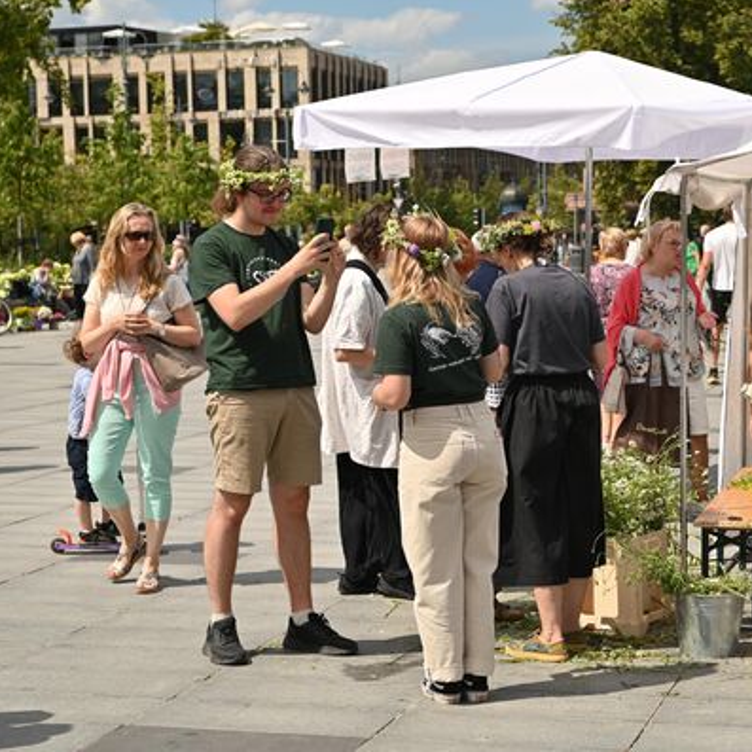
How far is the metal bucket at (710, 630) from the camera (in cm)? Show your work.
Opposite edges: (677, 626), (741, 626)
Actual size ≈ 27.0 cm
Apparent size = 741 - 677 = 64 px
Focal length ≈ 1830 px
Distance from the camera = focal length × actual size / apparent size = 1830 × 27.0 / 64 = 772.0 cm
